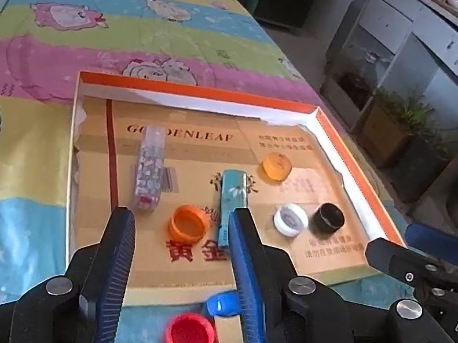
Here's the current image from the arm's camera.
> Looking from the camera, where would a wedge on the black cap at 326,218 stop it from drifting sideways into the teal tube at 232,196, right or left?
left
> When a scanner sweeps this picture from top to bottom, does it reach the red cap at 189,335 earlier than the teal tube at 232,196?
no
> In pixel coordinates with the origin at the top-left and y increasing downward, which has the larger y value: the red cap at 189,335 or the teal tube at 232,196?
the red cap
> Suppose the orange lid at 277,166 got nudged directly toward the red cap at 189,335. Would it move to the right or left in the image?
left
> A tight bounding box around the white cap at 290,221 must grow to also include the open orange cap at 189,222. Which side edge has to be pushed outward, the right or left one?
left
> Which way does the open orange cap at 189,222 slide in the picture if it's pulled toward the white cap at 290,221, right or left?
right
